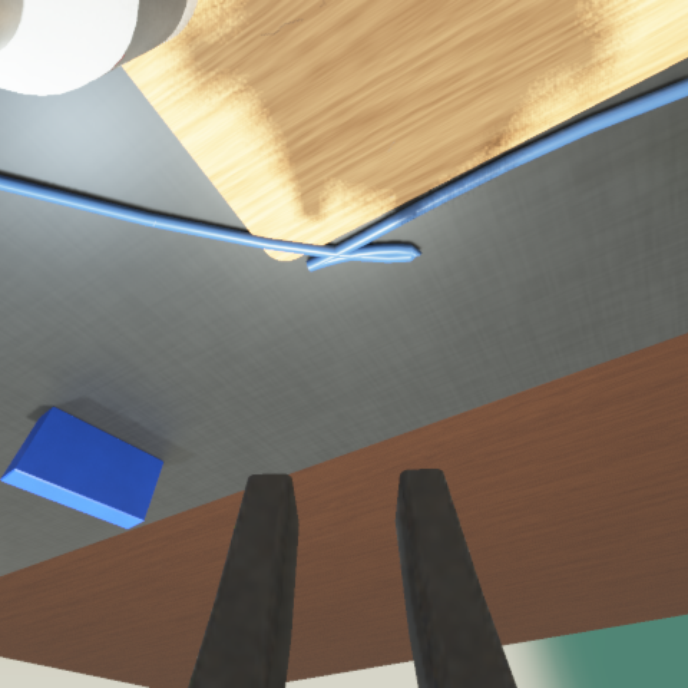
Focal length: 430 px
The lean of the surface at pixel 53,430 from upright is 0 degrees.
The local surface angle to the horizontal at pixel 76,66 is 60 degrees.
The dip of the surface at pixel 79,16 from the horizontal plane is 60 degrees.
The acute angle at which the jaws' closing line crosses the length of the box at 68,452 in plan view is 53 degrees.
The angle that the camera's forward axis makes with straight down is 42 degrees.
